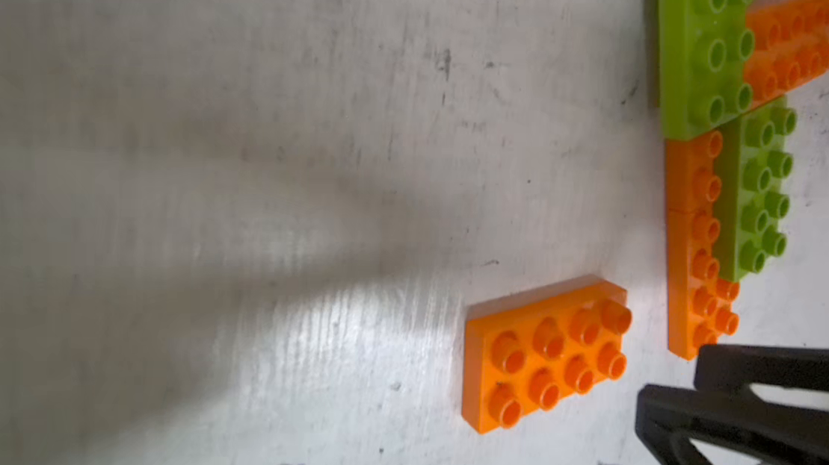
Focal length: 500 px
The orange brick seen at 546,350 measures 3.3 cm across.
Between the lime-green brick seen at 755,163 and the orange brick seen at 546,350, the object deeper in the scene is the lime-green brick.
